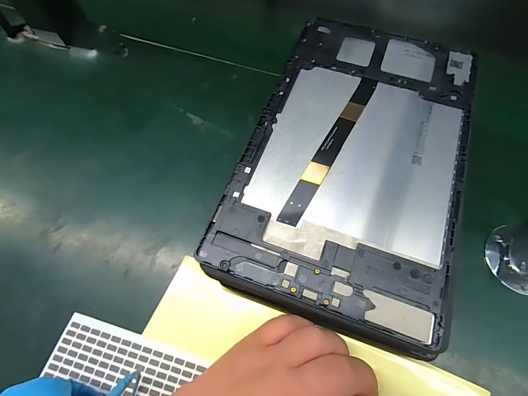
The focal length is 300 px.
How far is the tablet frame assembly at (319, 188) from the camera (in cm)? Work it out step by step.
Edges: (418, 39), (323, 326)
Actual size: about 22.1 cm
Size in pixels = sqrt((418 - 323)^2 + (326 - 39)^2) = 302 px
Depth = focal length * actual size / size in pixels = 300 * 22.1 / 302 = 22.0 cm
